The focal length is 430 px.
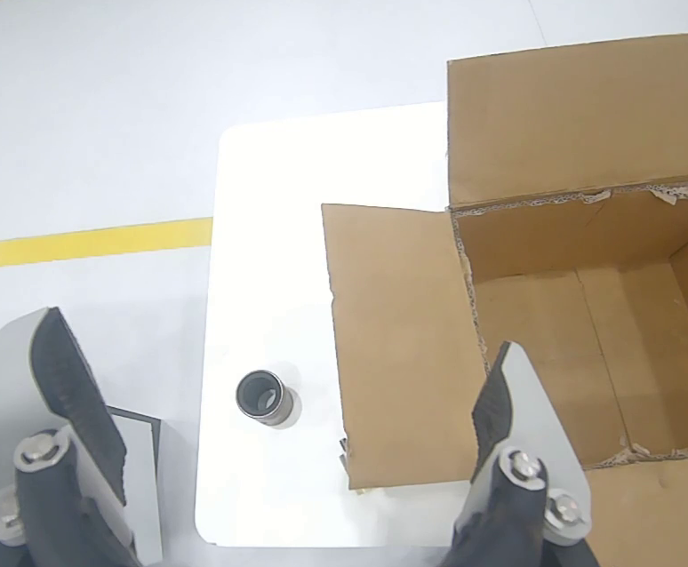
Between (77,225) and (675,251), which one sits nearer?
(675,251)

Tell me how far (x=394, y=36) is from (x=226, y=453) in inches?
64.06

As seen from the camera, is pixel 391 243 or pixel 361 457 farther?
pixel 391 243

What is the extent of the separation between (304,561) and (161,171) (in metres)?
1.253

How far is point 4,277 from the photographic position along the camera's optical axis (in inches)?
48.99

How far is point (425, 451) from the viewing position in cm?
29.7

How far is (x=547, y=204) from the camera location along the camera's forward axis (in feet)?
1.352

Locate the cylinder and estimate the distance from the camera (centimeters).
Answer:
(265, 398), 42.8 centimeters

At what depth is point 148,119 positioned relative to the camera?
150.8 centimetres

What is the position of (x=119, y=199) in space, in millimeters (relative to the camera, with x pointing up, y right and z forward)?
(282, -743, 1366)

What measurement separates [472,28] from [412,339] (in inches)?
65.52

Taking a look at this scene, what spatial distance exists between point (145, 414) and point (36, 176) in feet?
3.202

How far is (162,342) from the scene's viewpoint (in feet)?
3.793

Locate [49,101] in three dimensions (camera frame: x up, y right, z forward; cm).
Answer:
(70.9, -113.4, 156.6)

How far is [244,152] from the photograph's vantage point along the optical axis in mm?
648

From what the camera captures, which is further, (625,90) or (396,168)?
(396,168)

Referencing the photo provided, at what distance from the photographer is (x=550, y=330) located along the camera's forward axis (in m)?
0.517

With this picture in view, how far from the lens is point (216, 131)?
147.7 cm
